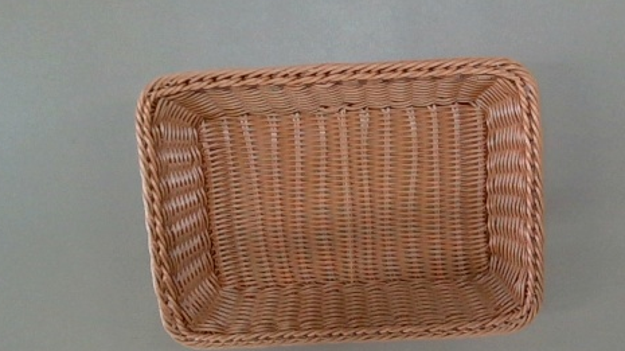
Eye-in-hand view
**how wide would u say the brown basket at pixel 332,203 is
(Unit: centimeters)**
33.7 centimetres.

